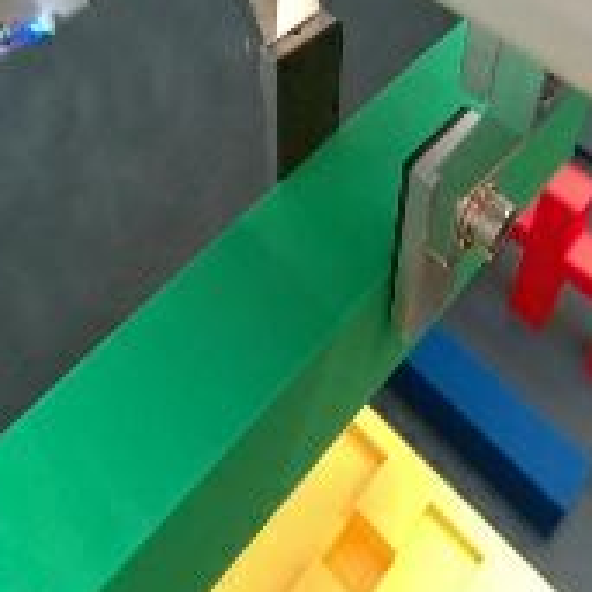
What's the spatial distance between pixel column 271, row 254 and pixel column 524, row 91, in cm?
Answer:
About 6.1 cm
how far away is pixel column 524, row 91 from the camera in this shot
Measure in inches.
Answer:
About 3.8 in
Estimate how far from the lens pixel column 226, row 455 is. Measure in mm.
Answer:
About 106 mm
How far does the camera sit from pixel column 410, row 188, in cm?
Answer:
About 10.9 cm
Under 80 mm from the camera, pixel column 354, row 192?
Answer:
Nope
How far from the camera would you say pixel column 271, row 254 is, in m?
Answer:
About 0.130 m
